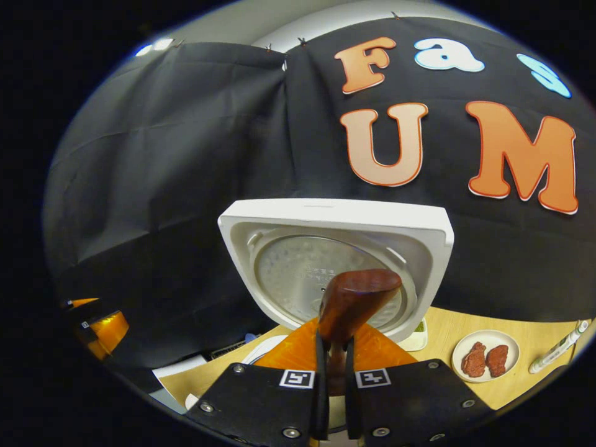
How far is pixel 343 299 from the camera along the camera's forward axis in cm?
7.4

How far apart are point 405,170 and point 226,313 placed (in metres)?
0.951

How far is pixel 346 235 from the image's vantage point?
157 millimetres

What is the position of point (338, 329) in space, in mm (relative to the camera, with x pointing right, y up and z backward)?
(18, -61, -87)

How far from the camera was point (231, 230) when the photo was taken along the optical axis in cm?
20.3

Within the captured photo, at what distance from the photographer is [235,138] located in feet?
2.499

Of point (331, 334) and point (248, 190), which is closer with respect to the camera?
point (331, 334)

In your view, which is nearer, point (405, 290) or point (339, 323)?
point (339, 323)

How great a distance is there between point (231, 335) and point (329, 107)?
1.181 metres

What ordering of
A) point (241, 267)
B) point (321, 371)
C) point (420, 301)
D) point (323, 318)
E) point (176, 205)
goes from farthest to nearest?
point (176, 205), point (241, 267), point (420, 301), point (323, 318), point (321, 371)

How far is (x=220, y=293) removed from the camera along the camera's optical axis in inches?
30.95

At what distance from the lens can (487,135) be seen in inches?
11.69

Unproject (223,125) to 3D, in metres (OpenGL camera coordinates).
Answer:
(-0.334, 0.463, -0.716)

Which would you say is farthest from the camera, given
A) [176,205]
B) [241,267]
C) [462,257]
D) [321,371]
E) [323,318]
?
[176,205]

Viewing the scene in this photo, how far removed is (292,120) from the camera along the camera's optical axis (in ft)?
2.752

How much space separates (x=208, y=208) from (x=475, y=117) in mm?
967

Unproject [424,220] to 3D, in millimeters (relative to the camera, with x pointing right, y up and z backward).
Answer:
(91, 3, -124)

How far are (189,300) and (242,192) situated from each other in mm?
558

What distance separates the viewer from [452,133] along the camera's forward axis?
0.380 meters

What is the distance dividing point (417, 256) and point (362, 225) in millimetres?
56

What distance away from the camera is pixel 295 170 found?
92.0cm

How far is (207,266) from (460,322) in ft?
3.092
